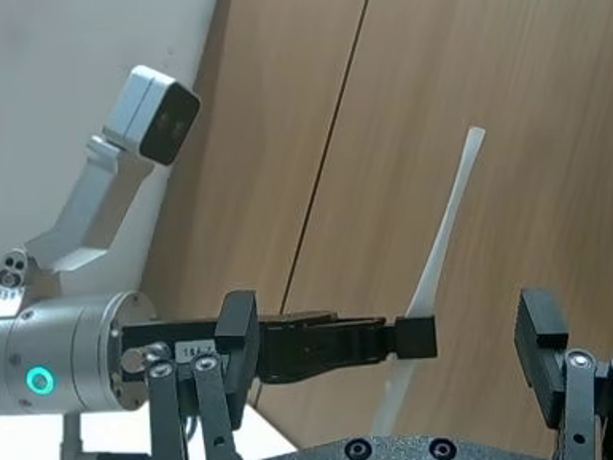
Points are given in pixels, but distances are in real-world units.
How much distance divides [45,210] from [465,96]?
674 mm

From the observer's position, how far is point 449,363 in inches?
22.56

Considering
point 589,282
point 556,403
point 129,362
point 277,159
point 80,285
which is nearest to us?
point 556,403

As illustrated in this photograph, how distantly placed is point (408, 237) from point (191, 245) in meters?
0.461

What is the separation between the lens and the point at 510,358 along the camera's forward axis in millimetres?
522

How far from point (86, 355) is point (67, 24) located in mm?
723

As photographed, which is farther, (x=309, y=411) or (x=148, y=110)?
(x=309, y=411)

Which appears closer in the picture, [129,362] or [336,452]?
[336,452]

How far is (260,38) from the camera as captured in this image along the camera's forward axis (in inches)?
34.66

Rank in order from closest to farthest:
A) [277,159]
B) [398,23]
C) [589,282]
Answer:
[589,282] < [398,23] < [277,159]

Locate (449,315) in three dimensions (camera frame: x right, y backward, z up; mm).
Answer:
(132, -575, -78)

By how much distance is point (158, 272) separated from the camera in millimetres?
1077

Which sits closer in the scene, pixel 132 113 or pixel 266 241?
pixel 132 113

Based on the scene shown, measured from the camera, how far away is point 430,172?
1.994 feet

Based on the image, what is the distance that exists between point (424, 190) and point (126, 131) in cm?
36.2

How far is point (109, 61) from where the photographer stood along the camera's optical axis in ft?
3.079

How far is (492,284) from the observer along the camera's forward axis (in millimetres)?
539

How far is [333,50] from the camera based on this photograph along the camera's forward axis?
74.8cm

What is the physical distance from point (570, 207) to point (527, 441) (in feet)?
0.624

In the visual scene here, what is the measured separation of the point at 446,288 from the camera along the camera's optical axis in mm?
581

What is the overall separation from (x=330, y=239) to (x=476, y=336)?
0.760 feet

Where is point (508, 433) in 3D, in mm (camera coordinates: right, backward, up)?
(167, -520, -167)

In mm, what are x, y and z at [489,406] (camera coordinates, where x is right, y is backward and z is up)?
(156, -536, -150)
